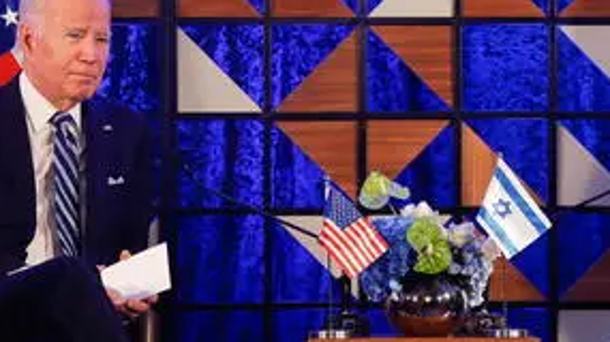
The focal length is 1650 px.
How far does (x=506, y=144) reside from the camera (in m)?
5.67

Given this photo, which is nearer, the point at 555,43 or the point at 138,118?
the point at 138,118

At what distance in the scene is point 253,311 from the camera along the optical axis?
5682 millimetres

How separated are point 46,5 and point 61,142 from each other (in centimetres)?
36

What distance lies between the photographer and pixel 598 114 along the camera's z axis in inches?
222

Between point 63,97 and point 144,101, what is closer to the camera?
point 63,97

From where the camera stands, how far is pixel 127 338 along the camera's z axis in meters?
3.66

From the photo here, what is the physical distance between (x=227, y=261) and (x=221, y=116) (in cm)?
50

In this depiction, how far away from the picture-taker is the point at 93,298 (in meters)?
3.51

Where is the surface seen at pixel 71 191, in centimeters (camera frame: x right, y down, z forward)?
(-58, 5, 418)

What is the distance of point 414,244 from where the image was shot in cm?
442

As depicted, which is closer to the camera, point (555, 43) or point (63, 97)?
point (63, 97)

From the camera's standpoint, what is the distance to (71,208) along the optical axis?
4.17 meters

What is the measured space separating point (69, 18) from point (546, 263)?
212 centimetres

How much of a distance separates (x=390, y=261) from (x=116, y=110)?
0.83 metres

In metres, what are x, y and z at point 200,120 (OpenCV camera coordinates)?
(-0.36, -0.17, 5.71)

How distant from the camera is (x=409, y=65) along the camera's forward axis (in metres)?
5.71

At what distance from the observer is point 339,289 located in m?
5.64

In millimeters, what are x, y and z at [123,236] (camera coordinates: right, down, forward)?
(-459, 166, 4216)

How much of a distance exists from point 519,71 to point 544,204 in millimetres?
468

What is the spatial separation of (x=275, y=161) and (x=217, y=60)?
1.31ft
